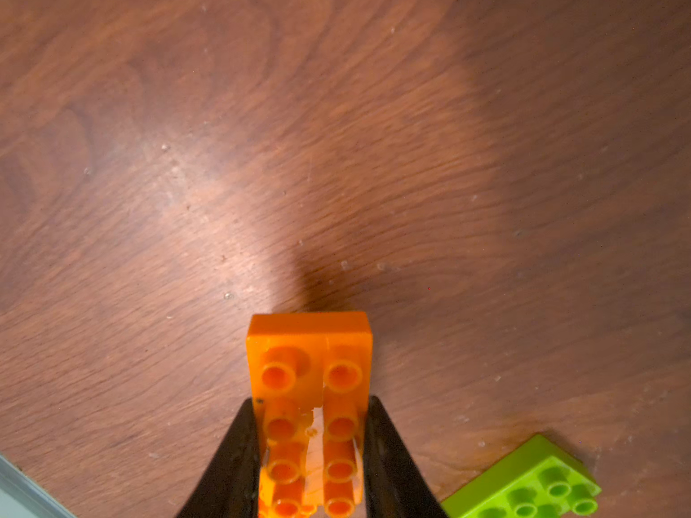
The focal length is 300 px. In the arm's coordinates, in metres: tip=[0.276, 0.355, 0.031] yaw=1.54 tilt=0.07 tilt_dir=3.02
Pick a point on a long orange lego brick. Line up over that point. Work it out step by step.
Long orange lego brick: at (309, 353)
Spot straight below the gripper: (318, 417)
Offset right in the image ≈ -0.003 m
Offset up in the image ≈ 0.028 m
Image right, in the arm's axes = (cos(yaw), sin(yaw)) = (cos(1.54), sin(1.54)) = (0.031, 1.000)
Image up, in the arm's axes = (-sin(yaw), cos(yaw)) = (-1.000, 0.031)
Move = offset right × image right + offset up × image up = -0.003 × (0.031, 1.000) + 0.028 × (-1.000, 0.031) = (-0.028, -0.002) m
New position = tip + move = (0.276, 0.355) + (-0.028, -0.002) = (0.248, 0.353) m
Length of the move = √((-0.028)² + (-0.002)²) = 0.028 m
Already lined up (within 0.02 m)? 0.028 ≥ 0.02, so no
